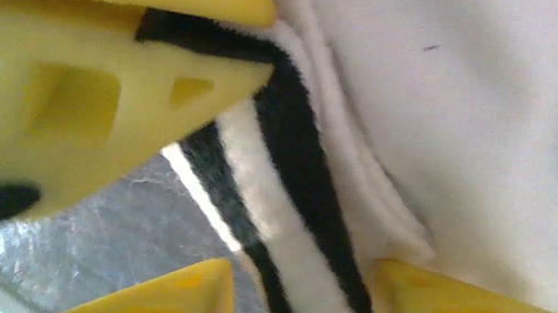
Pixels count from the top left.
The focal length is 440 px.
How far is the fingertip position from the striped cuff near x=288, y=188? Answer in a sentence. It's 3.1 centimeters.
